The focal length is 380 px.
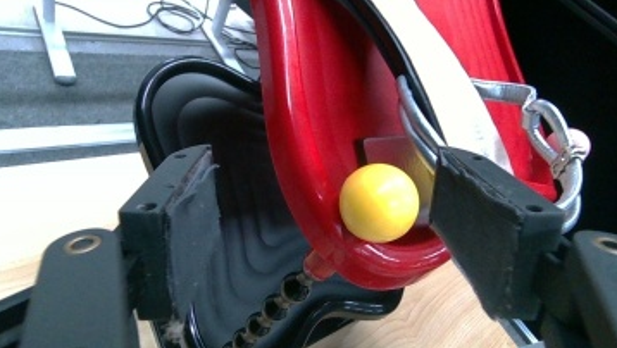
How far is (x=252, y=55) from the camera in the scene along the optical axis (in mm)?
2087

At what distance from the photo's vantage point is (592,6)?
0.976 metres

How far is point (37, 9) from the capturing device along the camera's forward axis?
1.535m

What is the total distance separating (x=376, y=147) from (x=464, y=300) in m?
0.569

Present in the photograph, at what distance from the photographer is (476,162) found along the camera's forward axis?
9.4 centimetres

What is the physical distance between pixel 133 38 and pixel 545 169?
182.8 centimetres

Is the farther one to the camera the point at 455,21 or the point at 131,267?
the point at 455,21

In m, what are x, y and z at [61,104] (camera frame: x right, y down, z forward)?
(-0.872, -0.246, 1.297)

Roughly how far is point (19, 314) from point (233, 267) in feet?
0.977

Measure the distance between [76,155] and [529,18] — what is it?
4.771 feet

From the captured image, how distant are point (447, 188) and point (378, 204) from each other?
0.139 feet

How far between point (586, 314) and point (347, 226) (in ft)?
0.320

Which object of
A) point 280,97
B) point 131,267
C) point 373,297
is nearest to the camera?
point 131,267

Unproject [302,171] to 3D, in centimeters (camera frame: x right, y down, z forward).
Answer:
(-0.3, -0.1, 15.7)

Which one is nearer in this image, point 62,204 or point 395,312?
point 62,204

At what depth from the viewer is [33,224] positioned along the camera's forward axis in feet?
1.327

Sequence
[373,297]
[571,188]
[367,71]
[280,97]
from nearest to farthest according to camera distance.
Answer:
[571,188] < [280,97] < [367,71] < [373,297]

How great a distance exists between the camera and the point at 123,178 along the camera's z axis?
49.1 centimetres

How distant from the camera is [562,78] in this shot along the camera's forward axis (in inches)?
41.25

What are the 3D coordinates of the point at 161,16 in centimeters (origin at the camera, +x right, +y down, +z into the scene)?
(-76.2, -81.6, 191.9)

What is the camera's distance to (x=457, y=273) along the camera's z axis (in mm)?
685

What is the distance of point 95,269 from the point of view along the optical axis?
0.063 metres

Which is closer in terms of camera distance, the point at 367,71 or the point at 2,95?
the point at 367,71
